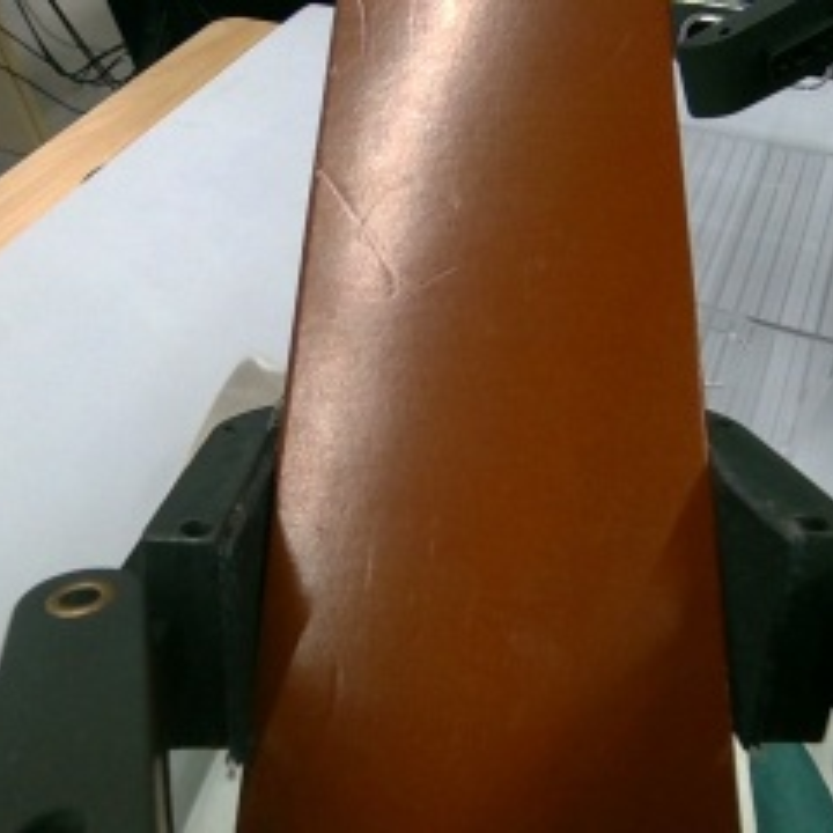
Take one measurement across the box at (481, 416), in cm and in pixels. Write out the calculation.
True size ≈ 4.7 cm
Edge pixels: (286, 416), (702, 416)
Apparent size = 702 − 286 = 416 px
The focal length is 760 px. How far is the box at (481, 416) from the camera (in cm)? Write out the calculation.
Distance from the camera = focal length × true size / apparent size = 760 × 4.7 / 416 = 8.6 cm
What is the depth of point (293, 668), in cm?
7.3
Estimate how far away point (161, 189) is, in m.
0.472
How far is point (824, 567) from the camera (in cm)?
6.8
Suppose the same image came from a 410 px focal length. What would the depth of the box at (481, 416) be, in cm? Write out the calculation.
Distance from the camera = focal length × true size / apparent size = 410 × 4.7 / 416 = 4.6 cm
